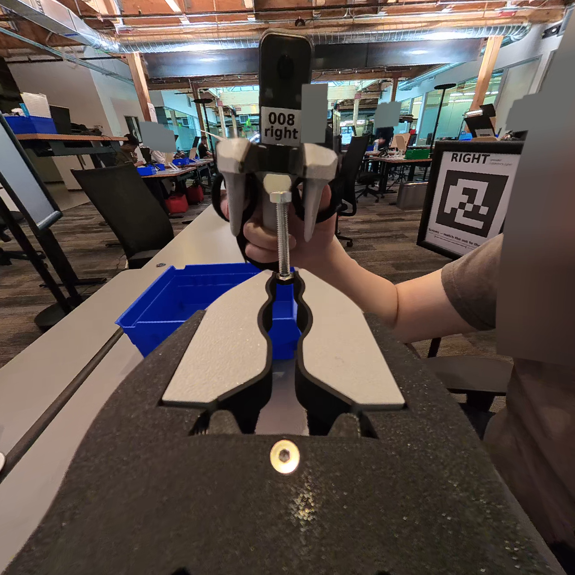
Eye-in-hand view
the point at (44, 216) further than 4 ft from cam
[A] Yes [B] No
B
Is the point at (89, 146) less than 4 ft out from the lens?
[A] No [B] Yes
A
How far is the point at (546, 406) from where the picture was taken?
[A] 1.9 ft [B] 0.9 ft [C] 0.2 ft [D] 0.4 ft
B
Is the point at (27, 38) less than 7 ft away from where the picture was taken?
[A] Yes [B] No
B
Looking at this photo, is the point at (305, 0) or the point at (219, 70) farther from where the picture was taken?
[A] the point at (219, 70) [B] the point at (305, 0)
A
How far away from the viewer does the point at (246, 18) sit?
[A] 13.9 ft [B] 29.0 ft
A
If I drew a straight line from the point at (27, 38) to the point at (546, 406), how long would it be?
[A] 8.5 ft [B] 24.1 ft [C] 14.4 ft [D] 40.6 ft
B
